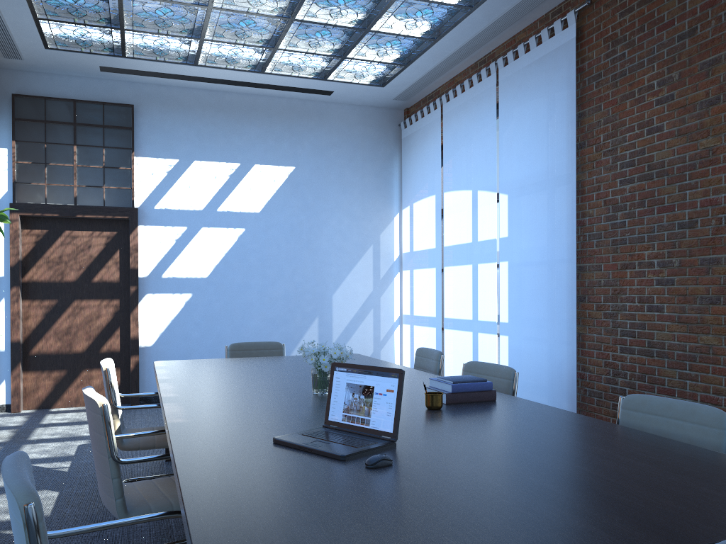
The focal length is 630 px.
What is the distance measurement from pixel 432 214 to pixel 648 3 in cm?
370

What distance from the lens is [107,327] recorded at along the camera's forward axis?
7.75 m

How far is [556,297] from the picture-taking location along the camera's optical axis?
18.4ft

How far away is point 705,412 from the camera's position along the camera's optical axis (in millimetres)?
2465

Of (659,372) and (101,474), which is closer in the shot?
(101,474)

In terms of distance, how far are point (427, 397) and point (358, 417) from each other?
2.18 feet

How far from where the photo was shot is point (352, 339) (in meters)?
8.75

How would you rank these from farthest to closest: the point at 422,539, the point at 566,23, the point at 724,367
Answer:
1. the point at 566,23
2. the point at 724,367
3. the point at 422,539

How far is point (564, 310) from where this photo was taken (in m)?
5.51

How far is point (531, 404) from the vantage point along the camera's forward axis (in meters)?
3.15

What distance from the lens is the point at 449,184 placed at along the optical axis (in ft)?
24.8

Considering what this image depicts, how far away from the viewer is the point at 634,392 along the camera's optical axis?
4842mm

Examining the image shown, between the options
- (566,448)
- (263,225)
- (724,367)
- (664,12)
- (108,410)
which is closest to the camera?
(566,448)

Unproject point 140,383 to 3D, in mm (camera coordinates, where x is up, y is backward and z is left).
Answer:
(-1079, -7827, 2778)

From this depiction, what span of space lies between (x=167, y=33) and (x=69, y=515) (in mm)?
4725

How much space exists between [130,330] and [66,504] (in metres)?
3.97

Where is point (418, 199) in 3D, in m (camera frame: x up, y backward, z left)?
(1.30, -8.37, -0.74)

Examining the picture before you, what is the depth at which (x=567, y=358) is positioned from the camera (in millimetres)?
5477

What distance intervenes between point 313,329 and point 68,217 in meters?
3.34

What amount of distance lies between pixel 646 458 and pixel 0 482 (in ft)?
14.6

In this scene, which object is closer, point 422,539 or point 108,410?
point 422,539

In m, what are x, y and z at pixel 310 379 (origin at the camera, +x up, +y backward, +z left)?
(-0.54, -4.12, 0.35)

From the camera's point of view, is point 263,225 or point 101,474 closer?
point 101,474
